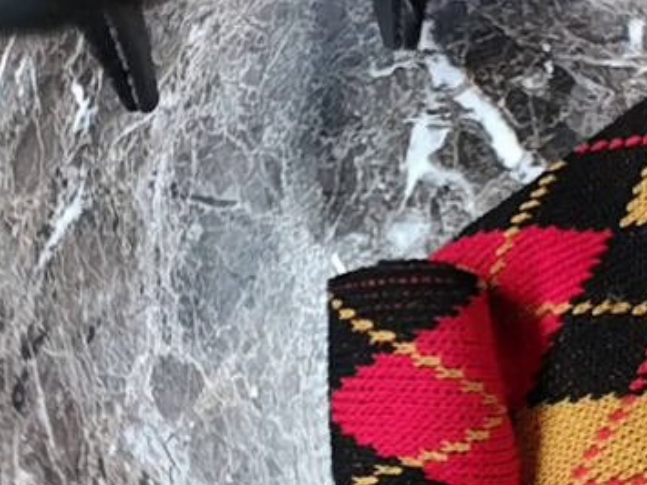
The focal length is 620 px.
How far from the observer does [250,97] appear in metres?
0.172

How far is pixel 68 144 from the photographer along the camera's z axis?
211 millimetres

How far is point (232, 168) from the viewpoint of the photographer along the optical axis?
16.5 cm

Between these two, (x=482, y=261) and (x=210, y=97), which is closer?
(x=482, y=261)

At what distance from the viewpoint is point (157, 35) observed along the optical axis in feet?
0.684

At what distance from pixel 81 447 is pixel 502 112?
13.9cm

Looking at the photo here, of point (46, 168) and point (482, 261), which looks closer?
point (482, 261)

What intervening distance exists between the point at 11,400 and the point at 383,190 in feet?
0.447

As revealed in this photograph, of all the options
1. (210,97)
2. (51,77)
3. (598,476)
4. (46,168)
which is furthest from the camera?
(51,77)

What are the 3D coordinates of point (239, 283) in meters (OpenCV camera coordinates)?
(-0.020, 0.010, 0.150)

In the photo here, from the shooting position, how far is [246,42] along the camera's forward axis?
182mm

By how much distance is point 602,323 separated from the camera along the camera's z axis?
0.098m

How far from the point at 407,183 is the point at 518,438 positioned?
0.062m

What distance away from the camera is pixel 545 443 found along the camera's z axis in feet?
0.307

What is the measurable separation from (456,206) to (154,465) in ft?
0.312

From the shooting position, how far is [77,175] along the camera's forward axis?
20.1cm

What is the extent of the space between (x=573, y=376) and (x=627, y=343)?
0.036ft

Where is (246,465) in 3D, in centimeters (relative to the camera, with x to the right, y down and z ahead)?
(-1.8, 4.9, 13.2)

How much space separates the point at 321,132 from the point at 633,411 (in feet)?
0.323

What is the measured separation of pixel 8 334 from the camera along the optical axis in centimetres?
19.2

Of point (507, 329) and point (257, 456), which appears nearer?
point (507, 329)

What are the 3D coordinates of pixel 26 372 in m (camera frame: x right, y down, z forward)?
(-0.094, 0.041, 0.180)

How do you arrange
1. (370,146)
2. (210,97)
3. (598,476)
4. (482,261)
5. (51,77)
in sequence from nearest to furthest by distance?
(598,476) < (482,261) < (370,146) < (210,97) < (51,77)
